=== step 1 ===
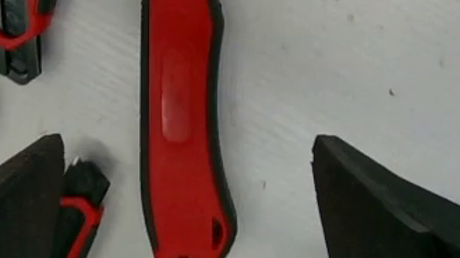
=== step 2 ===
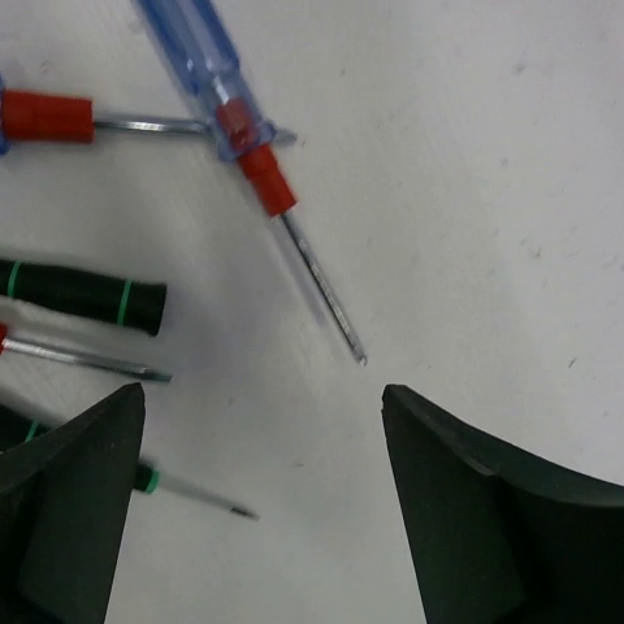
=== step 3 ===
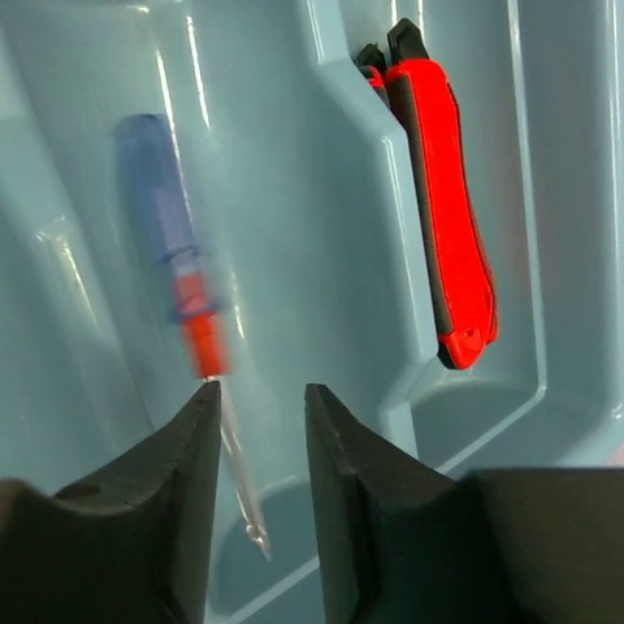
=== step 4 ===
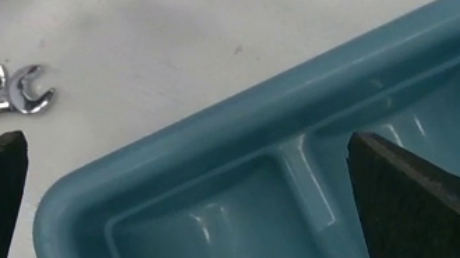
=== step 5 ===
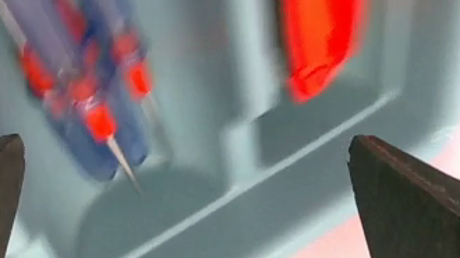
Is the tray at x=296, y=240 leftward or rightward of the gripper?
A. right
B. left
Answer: A
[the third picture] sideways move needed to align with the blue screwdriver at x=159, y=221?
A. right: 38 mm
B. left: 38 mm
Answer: B
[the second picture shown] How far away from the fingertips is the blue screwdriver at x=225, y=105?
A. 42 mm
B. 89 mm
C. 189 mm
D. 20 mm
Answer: B
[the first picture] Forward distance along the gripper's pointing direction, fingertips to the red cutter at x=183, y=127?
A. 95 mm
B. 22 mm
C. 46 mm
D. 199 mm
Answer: C
